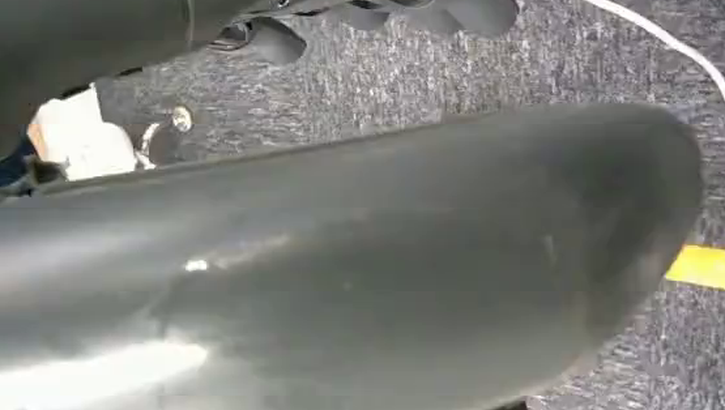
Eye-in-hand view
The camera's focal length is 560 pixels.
> What depth would a depth sensor at the camera report for point x=213, y=75, in millimetres? No need to be exact.
930 mm
> distance from point x=213, y=75 to point x=674, y=380, in millimetres? No need to be exact.
790 mm
> Which one is less deep in the scene, point x=349, y=122 or point x=674, y=380?
point x=674, y=380
